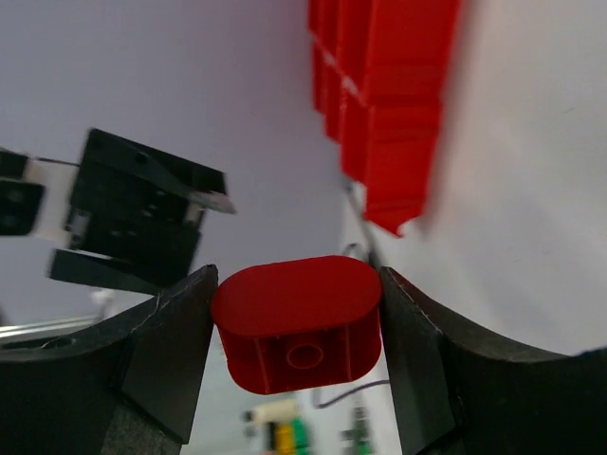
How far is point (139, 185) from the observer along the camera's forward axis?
283 millimetres

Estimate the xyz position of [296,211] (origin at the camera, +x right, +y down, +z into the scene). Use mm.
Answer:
(-35, -32, 884)

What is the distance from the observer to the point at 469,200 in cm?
35.5

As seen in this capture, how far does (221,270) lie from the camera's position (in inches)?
37.78

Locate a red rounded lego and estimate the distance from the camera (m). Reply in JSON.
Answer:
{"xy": [299, 323], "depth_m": 0.124}

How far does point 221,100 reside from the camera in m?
0.698

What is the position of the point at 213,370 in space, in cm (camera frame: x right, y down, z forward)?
(-75.4, 112.2, 287.4)

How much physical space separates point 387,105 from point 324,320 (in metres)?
0.295

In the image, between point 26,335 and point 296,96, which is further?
point 26,335

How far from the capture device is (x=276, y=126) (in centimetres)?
74.6

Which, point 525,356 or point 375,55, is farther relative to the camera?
point 375,55

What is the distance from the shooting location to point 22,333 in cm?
82.9

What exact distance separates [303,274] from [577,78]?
0.210m

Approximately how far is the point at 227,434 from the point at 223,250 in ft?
6.998

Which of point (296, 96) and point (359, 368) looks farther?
point (296, 96)

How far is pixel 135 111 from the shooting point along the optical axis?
2.234ft

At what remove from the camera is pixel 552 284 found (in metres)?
0.260

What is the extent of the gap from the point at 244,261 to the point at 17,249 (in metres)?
0.470
